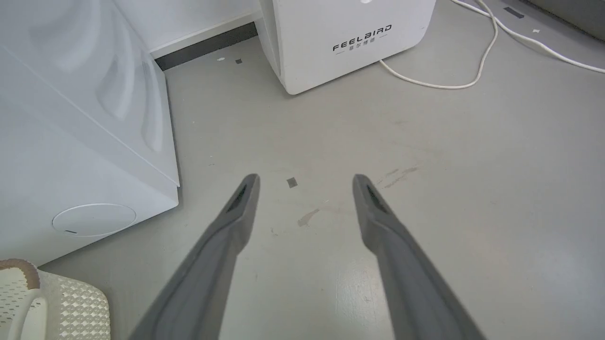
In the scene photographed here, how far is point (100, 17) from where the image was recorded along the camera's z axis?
1.455 ft

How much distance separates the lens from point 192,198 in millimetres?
481

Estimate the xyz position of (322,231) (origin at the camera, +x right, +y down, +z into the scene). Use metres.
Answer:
(0.038, 0.112, 0.413)

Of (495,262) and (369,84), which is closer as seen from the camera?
(495,262)

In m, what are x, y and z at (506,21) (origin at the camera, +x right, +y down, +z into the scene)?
(0.575, -0.412, 0.615)

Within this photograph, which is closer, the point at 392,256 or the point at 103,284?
the point at 392,256

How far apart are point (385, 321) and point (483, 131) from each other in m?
0.411

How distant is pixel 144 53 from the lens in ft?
2.058

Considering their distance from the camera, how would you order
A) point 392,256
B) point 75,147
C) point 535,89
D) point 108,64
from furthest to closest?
point 535,89 → point 108,64 → point 75,147 → point 392,256

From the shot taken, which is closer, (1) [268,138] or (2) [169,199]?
(2) [169,199]

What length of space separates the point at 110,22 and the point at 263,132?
0.403 metres

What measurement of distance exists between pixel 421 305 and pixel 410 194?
15.86 inches

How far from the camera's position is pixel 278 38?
17.31 inches

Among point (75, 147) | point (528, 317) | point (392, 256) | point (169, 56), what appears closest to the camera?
point (392, 256)

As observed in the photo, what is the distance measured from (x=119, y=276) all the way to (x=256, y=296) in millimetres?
266

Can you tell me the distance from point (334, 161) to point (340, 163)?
12mm

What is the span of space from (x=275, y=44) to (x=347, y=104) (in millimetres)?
205

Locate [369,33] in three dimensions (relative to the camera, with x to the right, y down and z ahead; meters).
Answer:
(0.148, -0.291, 0.496)

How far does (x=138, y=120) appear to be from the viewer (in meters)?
0.423

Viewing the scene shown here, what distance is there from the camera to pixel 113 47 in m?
0.445

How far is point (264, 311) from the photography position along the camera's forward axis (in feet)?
1.188

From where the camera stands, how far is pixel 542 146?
0.430 metres

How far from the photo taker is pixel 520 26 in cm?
59.6
